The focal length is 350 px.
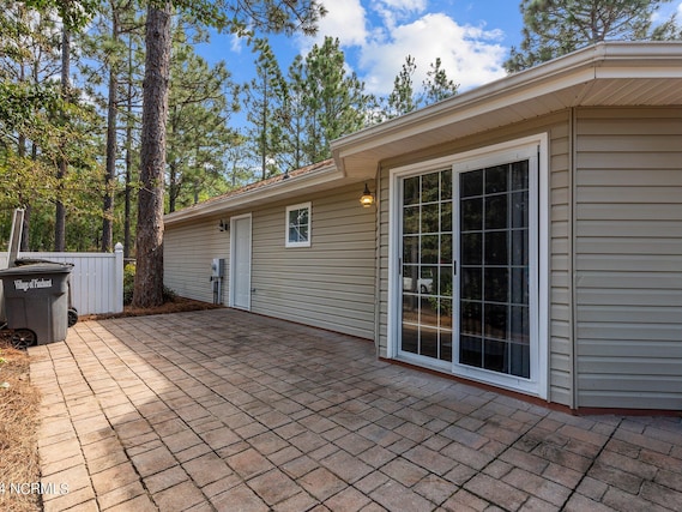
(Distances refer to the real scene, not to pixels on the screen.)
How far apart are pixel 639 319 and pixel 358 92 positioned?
39.2 feet

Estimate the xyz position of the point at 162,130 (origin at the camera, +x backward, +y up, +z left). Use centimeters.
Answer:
(-702, 253, 359)

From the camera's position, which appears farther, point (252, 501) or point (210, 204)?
point (210, 204)

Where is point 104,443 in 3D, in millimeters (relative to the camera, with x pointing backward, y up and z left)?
(-2108, -1128, 1423)

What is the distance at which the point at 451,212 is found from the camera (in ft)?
10.8

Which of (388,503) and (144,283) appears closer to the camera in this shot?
(388,503)

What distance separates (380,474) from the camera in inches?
72.4

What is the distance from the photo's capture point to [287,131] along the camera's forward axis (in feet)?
44.7

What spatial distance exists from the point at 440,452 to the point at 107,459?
1.89 metres

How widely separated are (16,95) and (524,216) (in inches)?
211

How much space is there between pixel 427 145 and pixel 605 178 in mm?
1490

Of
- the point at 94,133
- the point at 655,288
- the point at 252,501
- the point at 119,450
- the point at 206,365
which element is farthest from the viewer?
the point at 94,133

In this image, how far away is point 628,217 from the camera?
8.37 ft

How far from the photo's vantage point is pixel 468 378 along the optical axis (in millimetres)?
3138

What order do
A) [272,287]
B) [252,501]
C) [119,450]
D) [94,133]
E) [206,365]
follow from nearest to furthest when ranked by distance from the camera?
[252,501], [119,450], [206,365], [272,287], [94,133]

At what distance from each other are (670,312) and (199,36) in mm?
12454

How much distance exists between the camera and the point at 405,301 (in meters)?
3.73

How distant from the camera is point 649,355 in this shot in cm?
252

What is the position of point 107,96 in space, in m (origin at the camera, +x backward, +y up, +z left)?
(-12.22, 5.57, 8.17)

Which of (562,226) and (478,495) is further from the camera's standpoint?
(562,226)

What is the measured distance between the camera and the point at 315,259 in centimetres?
581

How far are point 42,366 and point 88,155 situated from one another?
4826mm

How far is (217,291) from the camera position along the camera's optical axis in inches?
323
